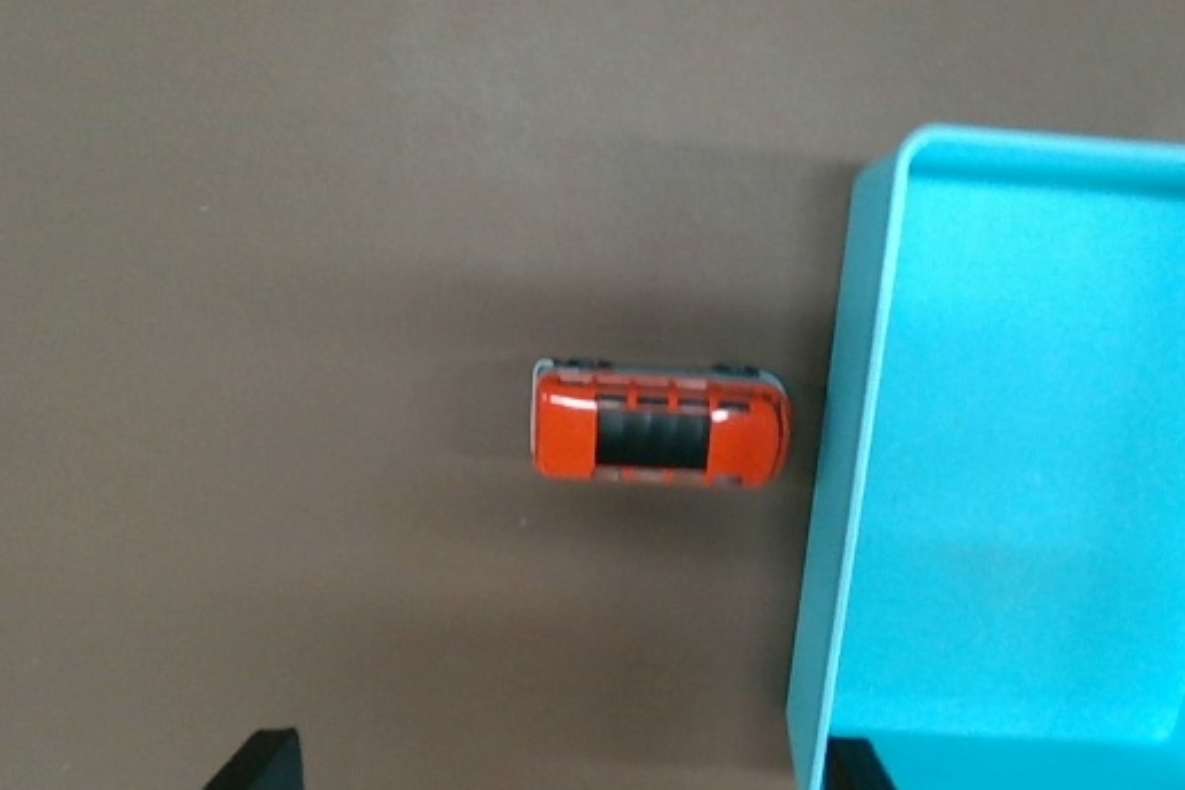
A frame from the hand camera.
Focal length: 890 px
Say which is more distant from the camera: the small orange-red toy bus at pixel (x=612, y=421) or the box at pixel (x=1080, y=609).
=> the box
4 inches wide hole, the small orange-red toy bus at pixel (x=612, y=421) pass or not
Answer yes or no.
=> yes
